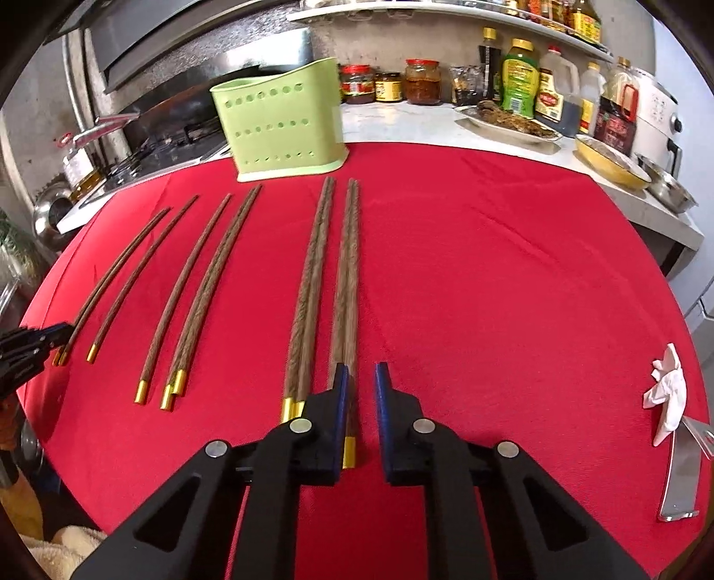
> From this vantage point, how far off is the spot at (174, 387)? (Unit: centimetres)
13.4 centimetres
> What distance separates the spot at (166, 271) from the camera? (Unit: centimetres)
21.2 centimetres
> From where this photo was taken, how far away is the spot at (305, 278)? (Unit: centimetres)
18.2 centimetres
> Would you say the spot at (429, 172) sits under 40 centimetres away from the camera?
yes
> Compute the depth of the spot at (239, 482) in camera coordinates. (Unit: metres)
0.063 metres
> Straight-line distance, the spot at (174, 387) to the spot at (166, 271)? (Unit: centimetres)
13.4 centimetres
